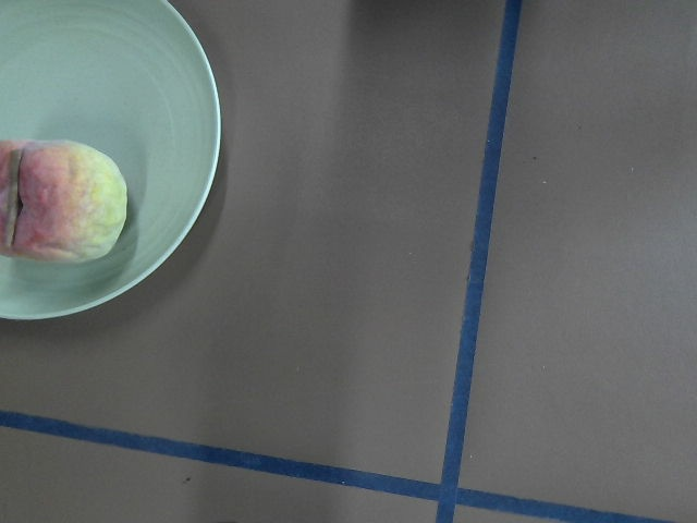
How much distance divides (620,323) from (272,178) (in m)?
0.24

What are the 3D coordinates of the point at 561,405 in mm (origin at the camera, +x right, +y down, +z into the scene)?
(130, 90, 310)

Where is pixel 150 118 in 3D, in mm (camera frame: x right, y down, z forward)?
(-129, -92, 326)

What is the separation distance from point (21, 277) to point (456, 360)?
279mm

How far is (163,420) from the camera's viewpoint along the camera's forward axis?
0.32 metres

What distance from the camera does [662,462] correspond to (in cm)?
30.5

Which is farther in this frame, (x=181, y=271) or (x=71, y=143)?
(x=181, y=271)

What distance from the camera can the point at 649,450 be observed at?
30.6 cm

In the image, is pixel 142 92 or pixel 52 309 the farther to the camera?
pixel 142 92

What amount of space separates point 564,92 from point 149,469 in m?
0.36

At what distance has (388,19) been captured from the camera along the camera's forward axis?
336mm

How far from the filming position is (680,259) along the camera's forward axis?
315 millimetres

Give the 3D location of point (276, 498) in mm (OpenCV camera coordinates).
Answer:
(-46, 147, 311)

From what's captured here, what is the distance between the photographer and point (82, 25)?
33.0cm

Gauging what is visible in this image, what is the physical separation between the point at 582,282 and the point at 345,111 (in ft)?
0.61

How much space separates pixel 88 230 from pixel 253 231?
9.6 centimetres

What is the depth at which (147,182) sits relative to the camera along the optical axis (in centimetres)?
32.2

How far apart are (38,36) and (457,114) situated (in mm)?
281

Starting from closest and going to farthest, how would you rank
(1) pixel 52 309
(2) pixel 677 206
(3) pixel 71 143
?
(3) pixel 71 143, (1) pixel 52 309, (2) pixel 677 206

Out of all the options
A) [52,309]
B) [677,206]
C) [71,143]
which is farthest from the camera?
[677,206]

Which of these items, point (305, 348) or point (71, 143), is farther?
point (305, 348)

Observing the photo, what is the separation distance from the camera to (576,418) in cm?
30.9

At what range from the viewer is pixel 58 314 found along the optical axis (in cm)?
29.4
